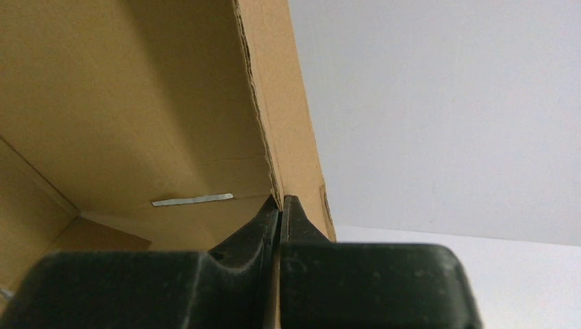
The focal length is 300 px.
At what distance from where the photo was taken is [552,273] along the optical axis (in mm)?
539

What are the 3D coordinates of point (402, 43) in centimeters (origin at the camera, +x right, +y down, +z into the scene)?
(15.2, -17.0, 42.1)

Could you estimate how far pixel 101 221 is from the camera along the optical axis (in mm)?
224

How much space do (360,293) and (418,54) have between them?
46.1 centimetres

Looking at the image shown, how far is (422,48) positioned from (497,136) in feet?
0.64

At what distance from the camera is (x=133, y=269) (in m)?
0.03

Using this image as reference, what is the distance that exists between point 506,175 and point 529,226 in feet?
0.47

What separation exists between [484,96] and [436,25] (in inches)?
5.26

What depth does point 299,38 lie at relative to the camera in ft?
1.50

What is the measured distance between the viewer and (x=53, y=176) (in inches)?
7.84

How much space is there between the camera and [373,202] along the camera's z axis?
0.64m

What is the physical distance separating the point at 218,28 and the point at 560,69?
18.22 inches

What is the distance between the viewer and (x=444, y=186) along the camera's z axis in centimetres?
56.2

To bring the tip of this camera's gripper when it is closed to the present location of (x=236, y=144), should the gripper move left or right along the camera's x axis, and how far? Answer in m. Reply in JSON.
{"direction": "left", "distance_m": 0.030}

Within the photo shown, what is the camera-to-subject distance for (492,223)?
0.59 meters

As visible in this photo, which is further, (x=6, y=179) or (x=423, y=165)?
(x=423, y=165)

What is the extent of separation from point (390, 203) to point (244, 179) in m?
0.50

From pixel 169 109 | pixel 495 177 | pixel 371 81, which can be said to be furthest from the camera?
pixel 495 177

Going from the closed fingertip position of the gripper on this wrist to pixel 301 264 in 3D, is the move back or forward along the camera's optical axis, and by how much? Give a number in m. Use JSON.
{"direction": "back", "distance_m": 0.117}

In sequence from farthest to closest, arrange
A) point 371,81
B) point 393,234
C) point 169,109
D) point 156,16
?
1. point 393,234
2. point 371,81
3. point 169,109
4. point 156,16

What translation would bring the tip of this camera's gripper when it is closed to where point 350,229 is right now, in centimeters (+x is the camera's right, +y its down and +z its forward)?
(13.5, 14.0, 55.7)

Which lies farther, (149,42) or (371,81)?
(371,81)

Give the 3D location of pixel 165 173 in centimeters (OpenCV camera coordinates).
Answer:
(-8.6, 0.7, 19.5)

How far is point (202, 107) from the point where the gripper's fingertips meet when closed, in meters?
0.07

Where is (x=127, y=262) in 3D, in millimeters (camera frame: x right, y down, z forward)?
(-19, 11, 33)

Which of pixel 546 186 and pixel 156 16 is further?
pixel 546 186

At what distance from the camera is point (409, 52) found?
426 mm
